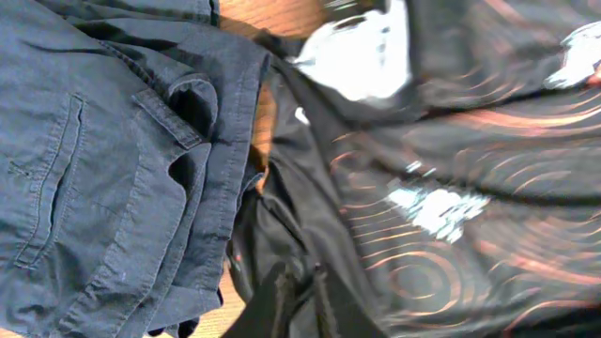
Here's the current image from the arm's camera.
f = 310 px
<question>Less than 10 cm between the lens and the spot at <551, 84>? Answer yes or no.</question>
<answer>No.</answer>
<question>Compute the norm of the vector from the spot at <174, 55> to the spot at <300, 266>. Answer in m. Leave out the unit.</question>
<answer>0.195</answer>
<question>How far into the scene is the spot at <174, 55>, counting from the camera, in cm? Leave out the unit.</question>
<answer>22.6</answer>
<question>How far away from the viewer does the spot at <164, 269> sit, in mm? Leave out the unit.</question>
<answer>213</answer>
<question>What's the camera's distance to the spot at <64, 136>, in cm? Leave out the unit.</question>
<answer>21.2</answer>
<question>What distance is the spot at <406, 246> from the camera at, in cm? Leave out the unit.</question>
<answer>24.2</answer>
